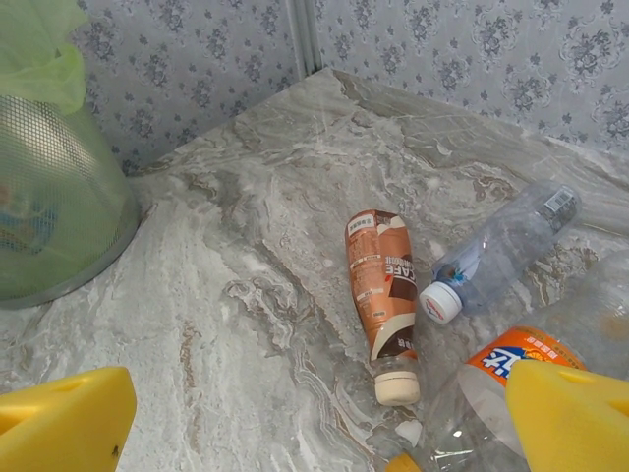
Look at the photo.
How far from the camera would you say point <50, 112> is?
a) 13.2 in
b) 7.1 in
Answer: a)
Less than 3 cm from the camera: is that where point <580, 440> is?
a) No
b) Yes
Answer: a)
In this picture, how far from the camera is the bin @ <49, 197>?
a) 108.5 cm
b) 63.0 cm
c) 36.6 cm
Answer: c)
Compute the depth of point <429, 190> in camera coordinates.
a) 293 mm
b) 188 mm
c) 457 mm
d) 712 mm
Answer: c)
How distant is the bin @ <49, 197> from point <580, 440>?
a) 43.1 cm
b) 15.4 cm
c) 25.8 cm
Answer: a)
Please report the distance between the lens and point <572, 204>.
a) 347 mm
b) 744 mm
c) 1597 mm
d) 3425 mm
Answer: a)
